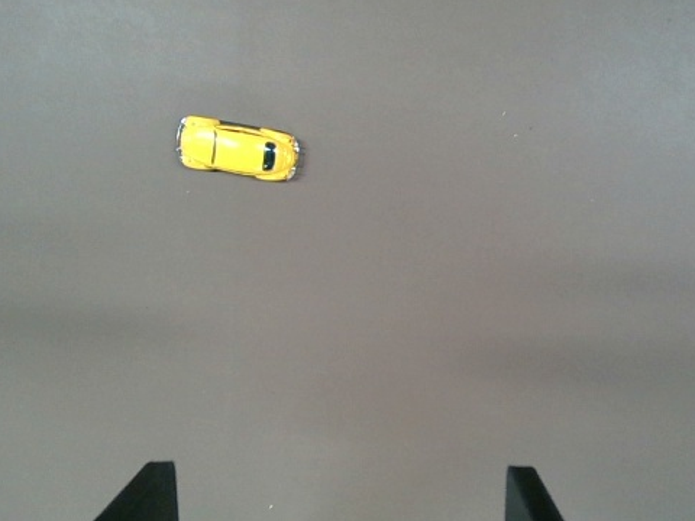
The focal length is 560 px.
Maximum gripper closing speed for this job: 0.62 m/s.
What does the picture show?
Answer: A small yellow toy car sits on a plain grey surface, with two dark gripper tips visible at the bottom edge.
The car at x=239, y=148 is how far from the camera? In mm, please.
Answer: 507
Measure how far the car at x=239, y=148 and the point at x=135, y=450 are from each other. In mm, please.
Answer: 363
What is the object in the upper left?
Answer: A yellow toy car
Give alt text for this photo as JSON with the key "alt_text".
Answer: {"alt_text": "A yellow toy car on a plain grey surface, with two dark gripper tips at the bottom edge"}
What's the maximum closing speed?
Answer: The maximum gripper closing speed is 0.62 m/s.
